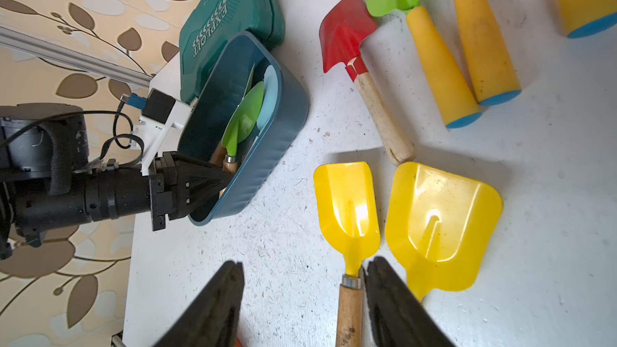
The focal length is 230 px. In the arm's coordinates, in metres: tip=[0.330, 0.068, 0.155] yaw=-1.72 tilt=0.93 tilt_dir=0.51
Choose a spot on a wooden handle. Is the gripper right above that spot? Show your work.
Wooden handle: at (398, 145)
Going straight down, the gripper lands at: (403, 235)
Offset right in the picture ~ 0.007 m (measured in the arm's xy plane; from this camera angle, the point appears left of the landing spot)
Offset up in the picture ~ 0.071 m
Picture right, in the arm's axes = (cos(yaw), sin(yaw)) = (cos(-1.72), sin(-1.72)) = (-0.149, -0.989)
Picture up, in the arm's axes = (-sin(yaw), cos(yaw)) = (0.989, -0.149)
Move = offset right * picture right + offset up * picture up = 0.007 * (-0.149, -0.989) + 0.071 * (0.989, -0.149) = (0.069, -0.018) m
New position = tip + move = (0.330, 0.068) + (0.069, -0.018) = (0.399, 0.050) m
Distance to move = sqrt(0.069**2 + (-0.018)**2) = 0.071 m
Lined up (within 0.02 m)? 0.071 >= 0.02, so no
